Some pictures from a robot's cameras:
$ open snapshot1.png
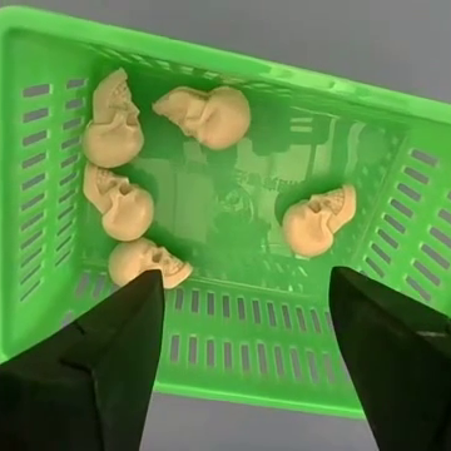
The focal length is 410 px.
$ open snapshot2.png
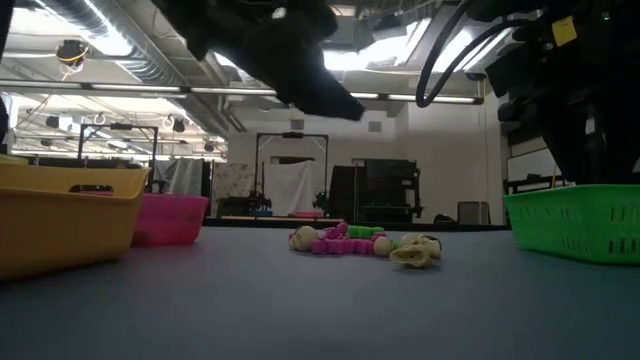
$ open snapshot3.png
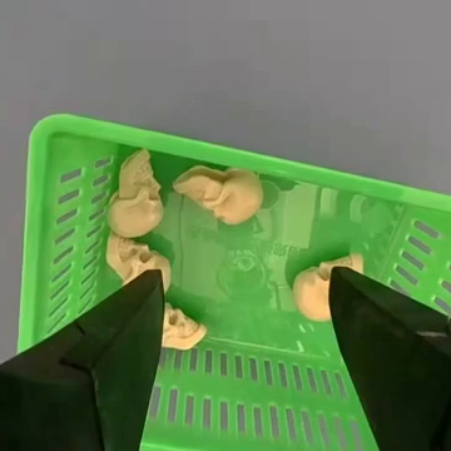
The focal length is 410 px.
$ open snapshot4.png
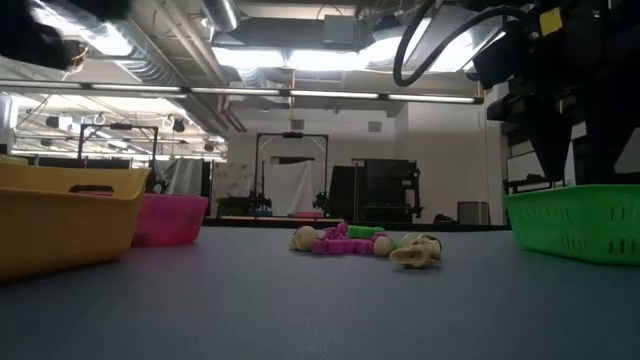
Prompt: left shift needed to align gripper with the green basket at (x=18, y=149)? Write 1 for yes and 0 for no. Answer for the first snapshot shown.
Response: 1

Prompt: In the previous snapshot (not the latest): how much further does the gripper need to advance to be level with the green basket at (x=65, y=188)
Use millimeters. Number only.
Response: 25

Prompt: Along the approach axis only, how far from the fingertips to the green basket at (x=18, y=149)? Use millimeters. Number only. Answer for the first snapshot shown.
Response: 17

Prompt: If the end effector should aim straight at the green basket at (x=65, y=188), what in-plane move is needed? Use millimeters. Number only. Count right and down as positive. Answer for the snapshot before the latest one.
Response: -54, -22

